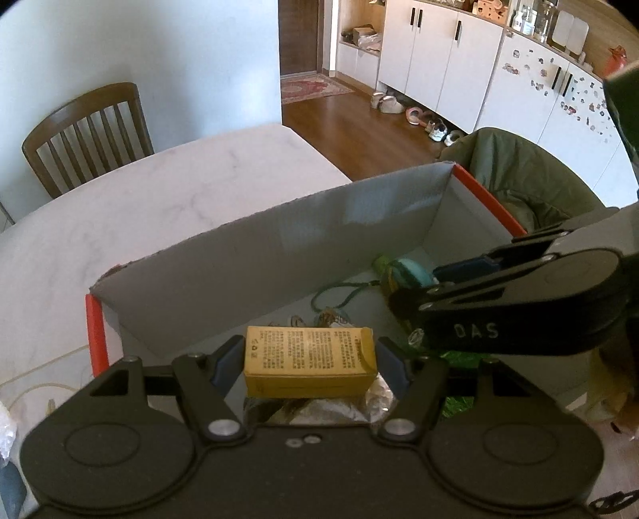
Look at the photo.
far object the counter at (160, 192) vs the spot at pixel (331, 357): the counter at (160, 192)
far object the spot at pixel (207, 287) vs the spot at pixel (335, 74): the spot at pixel (335, 74)
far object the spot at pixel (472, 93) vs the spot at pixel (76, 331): the spot at pixel (472, 93)
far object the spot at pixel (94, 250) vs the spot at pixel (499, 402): the spot at pixel (94, 250)
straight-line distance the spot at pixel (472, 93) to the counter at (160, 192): 184.6 centimeters
